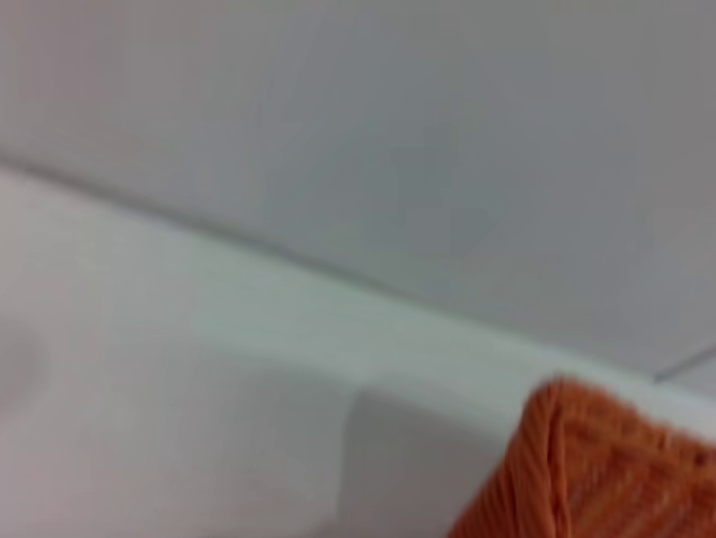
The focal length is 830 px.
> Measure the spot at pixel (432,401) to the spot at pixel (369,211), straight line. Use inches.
3.9
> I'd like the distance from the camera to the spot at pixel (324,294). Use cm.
40.1
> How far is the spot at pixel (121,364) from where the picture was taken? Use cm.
33.3
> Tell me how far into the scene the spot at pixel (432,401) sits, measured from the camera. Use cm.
40.0
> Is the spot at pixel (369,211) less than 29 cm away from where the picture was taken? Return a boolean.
false
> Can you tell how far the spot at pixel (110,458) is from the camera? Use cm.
31.4
